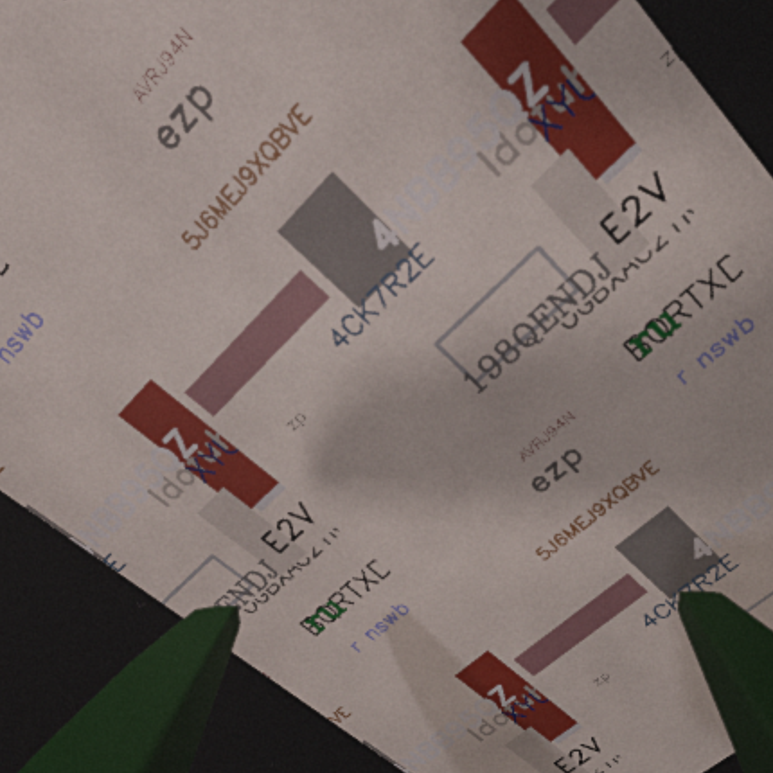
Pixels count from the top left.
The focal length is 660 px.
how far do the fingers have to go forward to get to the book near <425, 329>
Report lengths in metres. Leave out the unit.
0.038
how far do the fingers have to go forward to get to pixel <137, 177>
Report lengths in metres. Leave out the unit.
0.039
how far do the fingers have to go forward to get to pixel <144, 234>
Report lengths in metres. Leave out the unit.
0.039
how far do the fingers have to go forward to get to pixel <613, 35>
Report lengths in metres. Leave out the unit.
0.038
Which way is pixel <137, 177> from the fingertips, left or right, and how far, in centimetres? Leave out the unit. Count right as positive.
-5.7
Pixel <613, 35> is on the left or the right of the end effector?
right
